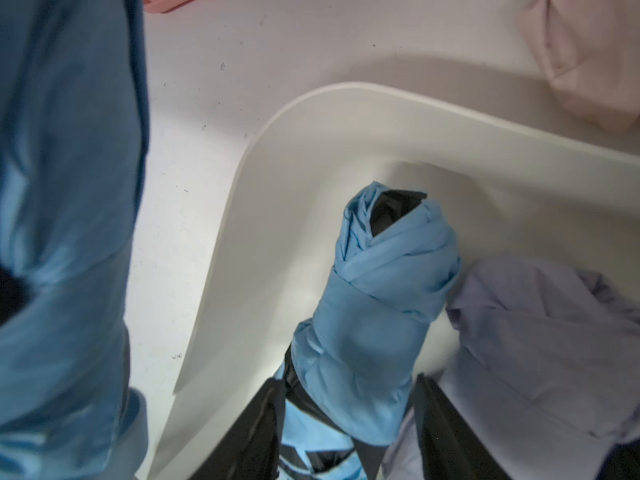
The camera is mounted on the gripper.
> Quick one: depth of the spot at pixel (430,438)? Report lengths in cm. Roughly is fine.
7 cm
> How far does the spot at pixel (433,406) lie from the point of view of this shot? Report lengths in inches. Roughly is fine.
3 in
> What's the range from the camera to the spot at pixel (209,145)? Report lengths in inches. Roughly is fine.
9 in
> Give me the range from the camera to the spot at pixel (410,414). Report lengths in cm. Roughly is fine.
13 cm
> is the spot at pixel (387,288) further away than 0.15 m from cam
no
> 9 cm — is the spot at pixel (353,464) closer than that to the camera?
no
